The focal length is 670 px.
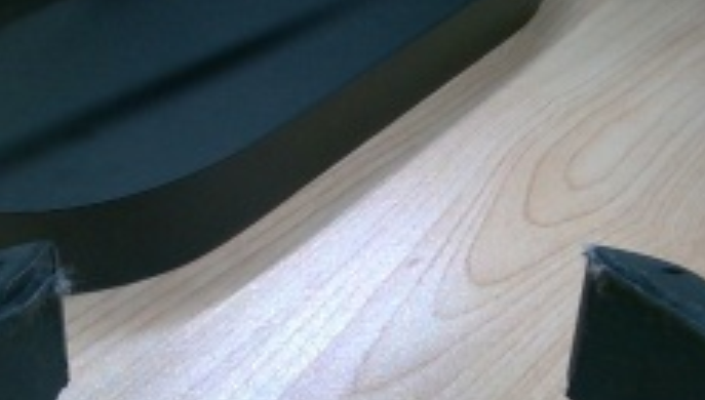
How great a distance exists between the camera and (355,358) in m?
0.158

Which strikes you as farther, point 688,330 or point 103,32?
point 103,32

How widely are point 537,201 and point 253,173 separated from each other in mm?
84

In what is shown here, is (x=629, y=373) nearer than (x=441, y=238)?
Yes

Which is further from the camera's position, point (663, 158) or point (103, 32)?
point (103, 32)

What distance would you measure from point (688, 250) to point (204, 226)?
0.424ft

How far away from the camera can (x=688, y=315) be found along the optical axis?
0.079 metres

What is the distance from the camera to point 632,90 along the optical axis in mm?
245

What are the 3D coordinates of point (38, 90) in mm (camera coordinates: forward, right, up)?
(217, -107, 37)

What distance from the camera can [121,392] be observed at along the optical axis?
144mm

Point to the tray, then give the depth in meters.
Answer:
(112, 235), 0.152 meters

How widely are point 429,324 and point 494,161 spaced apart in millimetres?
67

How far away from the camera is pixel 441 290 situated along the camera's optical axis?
17.4 centimetres

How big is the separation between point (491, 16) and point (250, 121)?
0.296 ft

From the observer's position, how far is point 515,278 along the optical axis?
0.180m

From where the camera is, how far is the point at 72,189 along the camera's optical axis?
0.186 metres

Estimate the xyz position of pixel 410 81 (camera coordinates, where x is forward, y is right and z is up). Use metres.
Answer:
(0.217, 0.017, 0.037)

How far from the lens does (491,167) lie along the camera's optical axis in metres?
0.211
